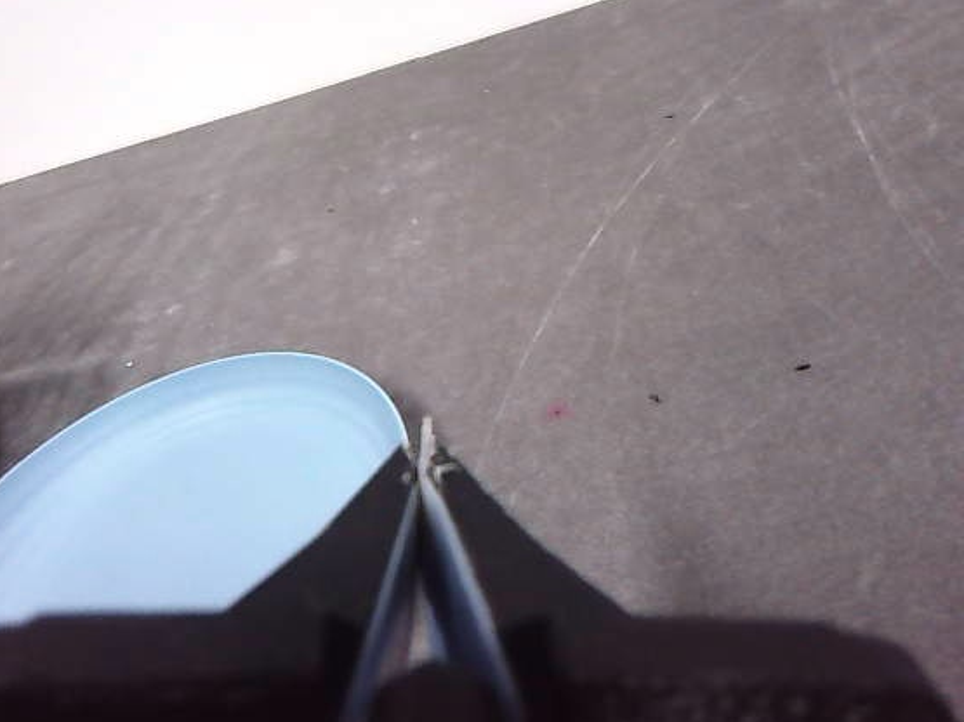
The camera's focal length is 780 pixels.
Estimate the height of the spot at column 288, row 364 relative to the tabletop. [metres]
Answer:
Its height is 0.021 m.
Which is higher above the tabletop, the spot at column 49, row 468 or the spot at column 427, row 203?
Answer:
The spot at column 49, row 468 is higher.
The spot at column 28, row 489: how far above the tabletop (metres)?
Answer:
Its height is 0.020 m.
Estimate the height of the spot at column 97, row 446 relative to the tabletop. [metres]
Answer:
It's 0.017 m up.
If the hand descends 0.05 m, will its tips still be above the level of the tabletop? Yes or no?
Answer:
Yes.
